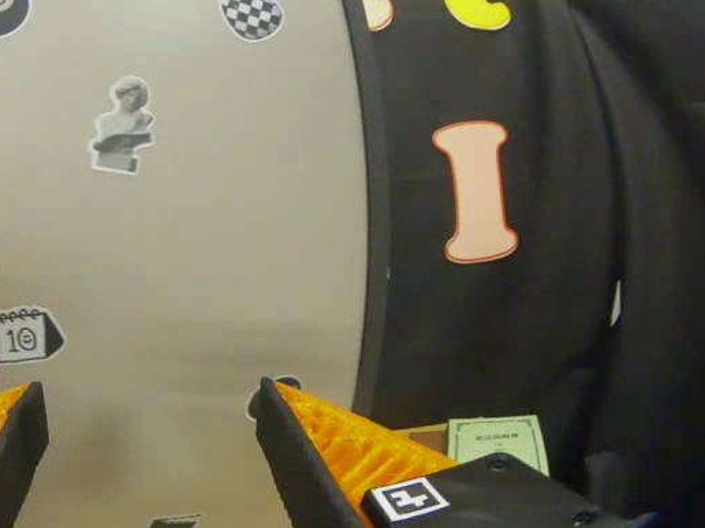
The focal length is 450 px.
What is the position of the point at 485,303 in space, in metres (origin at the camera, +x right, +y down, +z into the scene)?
(0.295, 0.099, 0.918)

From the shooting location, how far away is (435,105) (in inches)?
33.04

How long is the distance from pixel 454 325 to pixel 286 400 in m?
0.811

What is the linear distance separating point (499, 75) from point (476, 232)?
38.1 centimetres

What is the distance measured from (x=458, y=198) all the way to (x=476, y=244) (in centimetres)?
11.1

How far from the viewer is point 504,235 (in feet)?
2.957

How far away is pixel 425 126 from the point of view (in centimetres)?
83.8

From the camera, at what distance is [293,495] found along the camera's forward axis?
116 mm

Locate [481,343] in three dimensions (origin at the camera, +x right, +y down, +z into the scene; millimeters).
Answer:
(299, 194, 933)

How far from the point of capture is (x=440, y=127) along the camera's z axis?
846mm

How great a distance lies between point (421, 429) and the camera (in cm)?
90.7

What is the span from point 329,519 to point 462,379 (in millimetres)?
920

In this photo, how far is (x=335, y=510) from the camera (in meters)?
0.088

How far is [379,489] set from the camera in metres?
0.093

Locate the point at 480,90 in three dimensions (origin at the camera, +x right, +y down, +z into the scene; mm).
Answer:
(310, -385, 858)

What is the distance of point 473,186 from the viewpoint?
0.875 meters

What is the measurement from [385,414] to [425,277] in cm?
34.0
